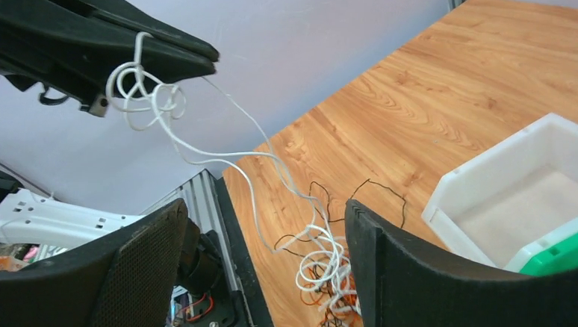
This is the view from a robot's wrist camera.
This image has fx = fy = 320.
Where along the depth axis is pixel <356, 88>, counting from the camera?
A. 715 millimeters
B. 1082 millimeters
A
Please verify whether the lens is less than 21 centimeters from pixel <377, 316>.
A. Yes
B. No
A
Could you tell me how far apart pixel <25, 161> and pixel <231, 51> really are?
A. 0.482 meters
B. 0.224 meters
A
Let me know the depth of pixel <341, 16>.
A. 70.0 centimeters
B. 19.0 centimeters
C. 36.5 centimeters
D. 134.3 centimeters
A
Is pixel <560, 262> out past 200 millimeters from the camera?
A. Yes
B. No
A
